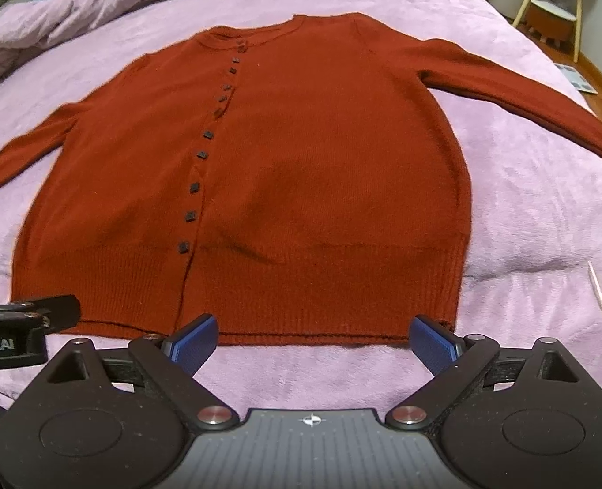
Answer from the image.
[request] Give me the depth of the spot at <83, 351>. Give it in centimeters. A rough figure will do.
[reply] 7 cm
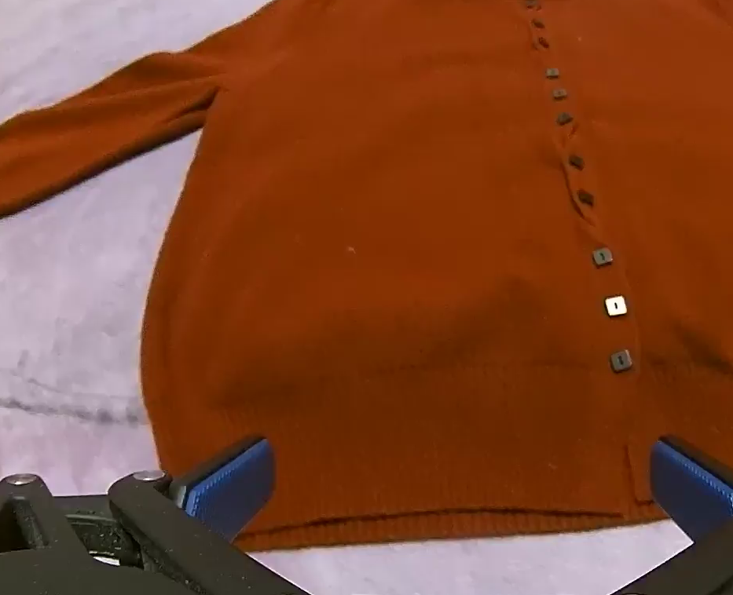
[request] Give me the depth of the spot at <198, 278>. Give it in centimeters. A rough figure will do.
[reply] 31 cm
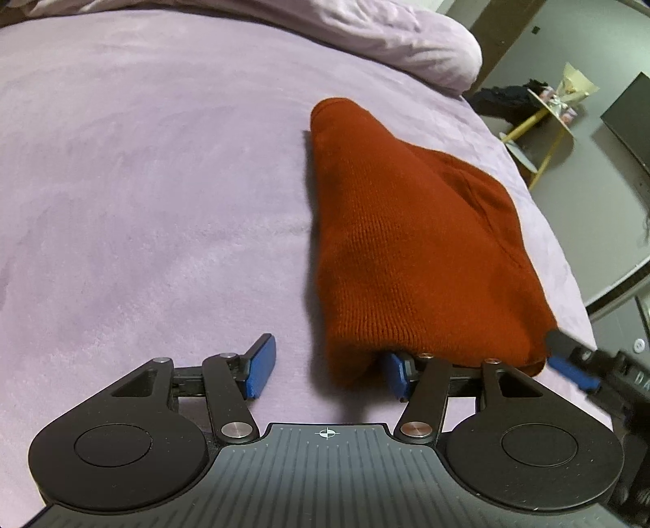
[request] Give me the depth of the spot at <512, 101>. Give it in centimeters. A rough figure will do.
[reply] 159 cm
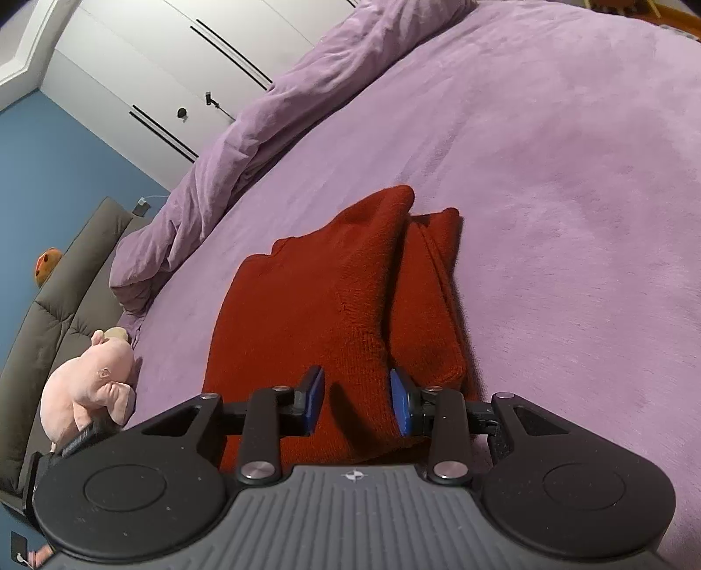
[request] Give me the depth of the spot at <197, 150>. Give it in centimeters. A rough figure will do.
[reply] 198 cm
